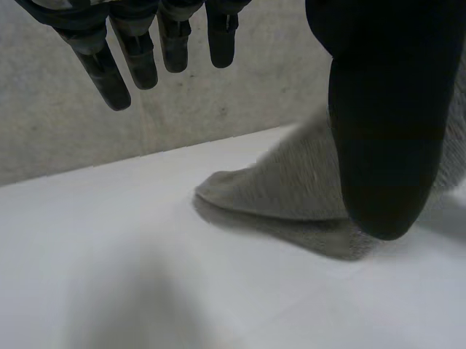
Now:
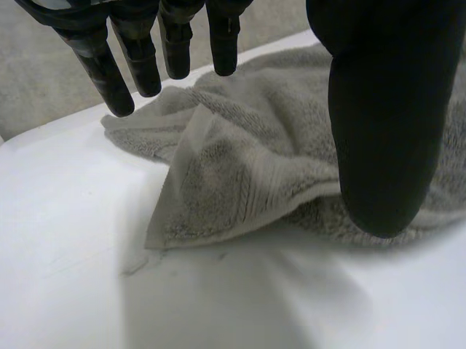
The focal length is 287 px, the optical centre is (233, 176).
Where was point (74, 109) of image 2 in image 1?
out of view
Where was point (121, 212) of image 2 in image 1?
out of view
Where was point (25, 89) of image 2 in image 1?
out of view
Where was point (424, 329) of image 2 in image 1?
out of view
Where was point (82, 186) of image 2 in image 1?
out of view
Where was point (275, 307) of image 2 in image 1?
out of view
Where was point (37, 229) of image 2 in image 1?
out of view
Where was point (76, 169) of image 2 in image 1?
out of view
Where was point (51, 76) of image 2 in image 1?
out of view
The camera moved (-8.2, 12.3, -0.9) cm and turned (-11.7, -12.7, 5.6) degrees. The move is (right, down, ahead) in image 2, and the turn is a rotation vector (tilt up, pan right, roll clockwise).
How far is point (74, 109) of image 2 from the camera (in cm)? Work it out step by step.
In image 1: out of view, so can't triangulate
Estimated depth ~ 63.5 cm
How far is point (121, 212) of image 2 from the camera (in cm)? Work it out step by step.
In image 1: out of view, so can't triangulate
Estimated depth ~ 22.3 cm
